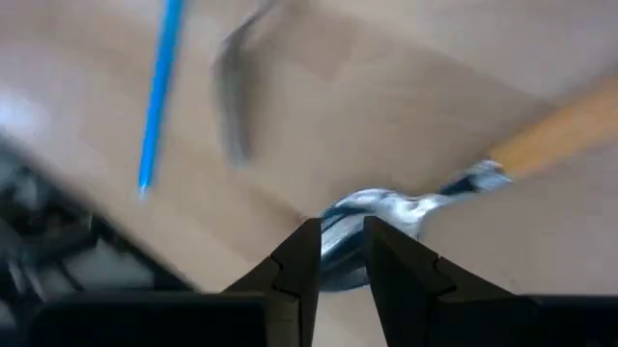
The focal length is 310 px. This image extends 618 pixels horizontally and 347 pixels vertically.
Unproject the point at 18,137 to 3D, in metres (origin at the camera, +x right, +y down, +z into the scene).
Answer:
(-0.233, -0.031, 0.245)

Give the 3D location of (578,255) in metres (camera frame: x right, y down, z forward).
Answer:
(0.104, 0.031, 0.119)

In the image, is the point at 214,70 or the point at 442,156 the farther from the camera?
the point at 214,70

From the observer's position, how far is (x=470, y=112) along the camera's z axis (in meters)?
0.12

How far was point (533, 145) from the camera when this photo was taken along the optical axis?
11.6 cm

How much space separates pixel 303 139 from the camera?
0.15 metres

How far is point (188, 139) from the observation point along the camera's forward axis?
0.18 meters

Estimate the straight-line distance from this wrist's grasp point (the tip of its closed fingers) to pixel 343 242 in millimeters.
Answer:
31

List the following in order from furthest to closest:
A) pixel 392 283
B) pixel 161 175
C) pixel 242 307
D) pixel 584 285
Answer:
pixel 161 175, pixel 584 285, pixel 392 283, pixel 242 307

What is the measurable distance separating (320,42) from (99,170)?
18.0 centimetres

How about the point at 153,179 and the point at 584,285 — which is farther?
the point at 153,179

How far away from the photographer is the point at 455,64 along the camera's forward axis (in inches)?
4.72

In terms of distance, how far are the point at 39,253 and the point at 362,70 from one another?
0.743 feet

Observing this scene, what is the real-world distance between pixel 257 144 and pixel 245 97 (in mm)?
24

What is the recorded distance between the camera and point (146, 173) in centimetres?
19.6

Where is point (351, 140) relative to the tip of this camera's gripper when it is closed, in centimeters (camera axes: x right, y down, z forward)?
(0.8, -3.5, 3.4)

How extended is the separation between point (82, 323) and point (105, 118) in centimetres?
20.6

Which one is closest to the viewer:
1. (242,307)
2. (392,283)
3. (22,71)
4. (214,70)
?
(242,307)

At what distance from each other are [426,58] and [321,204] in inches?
3.19

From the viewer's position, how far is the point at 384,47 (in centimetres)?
12.8

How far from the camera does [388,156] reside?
0.14 meters

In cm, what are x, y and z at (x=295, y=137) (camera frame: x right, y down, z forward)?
(-0.7, -1.9, 15.3)

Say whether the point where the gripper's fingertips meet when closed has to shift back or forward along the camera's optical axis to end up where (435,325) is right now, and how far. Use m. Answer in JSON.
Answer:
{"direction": "back", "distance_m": 0.053}

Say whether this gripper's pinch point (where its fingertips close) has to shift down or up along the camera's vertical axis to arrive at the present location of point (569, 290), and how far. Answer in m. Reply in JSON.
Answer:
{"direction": "down", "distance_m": 0.028}

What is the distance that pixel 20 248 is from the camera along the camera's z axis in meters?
0.20

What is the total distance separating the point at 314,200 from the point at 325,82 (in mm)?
57

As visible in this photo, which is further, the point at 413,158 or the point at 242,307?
the point at 413,158
